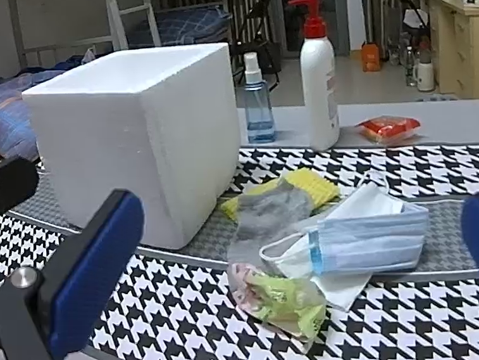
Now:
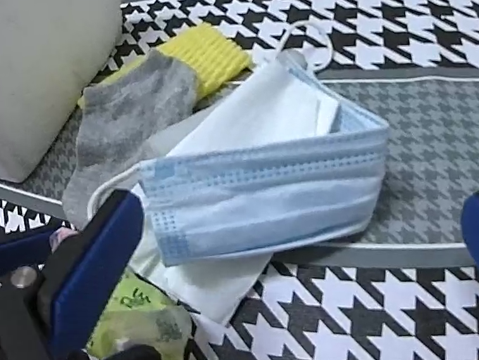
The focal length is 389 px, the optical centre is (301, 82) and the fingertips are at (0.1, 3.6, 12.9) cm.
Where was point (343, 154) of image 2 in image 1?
[409, 222]
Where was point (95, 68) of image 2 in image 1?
[224, 187]
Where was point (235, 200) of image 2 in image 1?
[358, 242]
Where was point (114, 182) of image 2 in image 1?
[270, 246]
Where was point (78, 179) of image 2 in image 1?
[237, 247]
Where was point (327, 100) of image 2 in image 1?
[396, 202]
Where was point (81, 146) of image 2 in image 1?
[242, 227]
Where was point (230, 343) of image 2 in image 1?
[351, 319]
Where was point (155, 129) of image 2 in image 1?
[290, 221]
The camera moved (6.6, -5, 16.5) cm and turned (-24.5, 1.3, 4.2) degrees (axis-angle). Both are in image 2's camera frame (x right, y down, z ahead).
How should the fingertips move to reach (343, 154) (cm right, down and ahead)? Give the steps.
Same point in image 1: (409, 222)
Lens distortion: too large to triangulate
Depth ≈ 14.1 cm
Right of the camera = (x - centre x) * depth / focal length = (343 - 301) * 14.1 / 389 = 1.5 cm
Down from the camera = (y - centre y) * depth / focal length = (154 - 82) * 14.1 / 389 = 2.6 cm
Offset = (right, down, depth) - fingertips = (1.5, 2.6, 14.1) - (0.1, 3.6, 12.9) = (1.4, -1.0, 1.2) cm
Would the fingertips close on that exact spot? maybe
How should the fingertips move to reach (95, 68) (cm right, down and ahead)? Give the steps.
Same point in image 1: (224, 187)
Lens distortion: too large to triangulate
Depth ≈ 27.5 cm
Right of the camera ≈ -16.2 cm
Down from the camera ≈ -1.1 cm
Offset = (right, down, depth) - fingertips = (-16.2, -1.1, 27.5) - (0.1, 3.6, 12.9) = (-16.3, -4.7, 14.6) cm
Would the fingertips close on that exact spot? no
